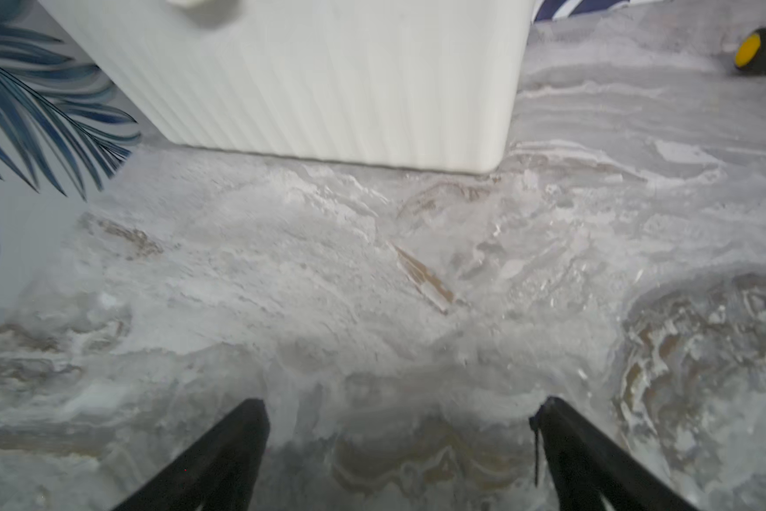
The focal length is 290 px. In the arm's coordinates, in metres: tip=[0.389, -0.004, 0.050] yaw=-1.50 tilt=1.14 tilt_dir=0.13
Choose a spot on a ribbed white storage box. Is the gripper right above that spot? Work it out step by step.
Ribbed white storage box: at (330, 82)
Where the gripper would land: (416, 434)
Offset right in the image ≈ -0.039 m
Offset up in the image ≈ 0.161 m
Image right, in the arm's axes = (cos(yaw), sin(yaw)) = (cos(-1.50), sin(-1.50)) = (0.071, -0.997)
Image up, in the arm's axes = (-sin(yaw), cos(yaw)) = (0.997, 0.071)
Move = offset right * image right + offset up * image up = -0.039 * (0.071, -0.997) + 0.161 * (0.997, 0.071) = (0.158, 0.050) m
New position = tip + move = (0.389, -0.004) + (0.158, 0.050) = (0.547, 0.046) m
Distance to move = sqrt(0.158^2 + 0.050^2) = 0.166 m
Lined up (within 0.02 m)? 0.166 >= 0.02, so no
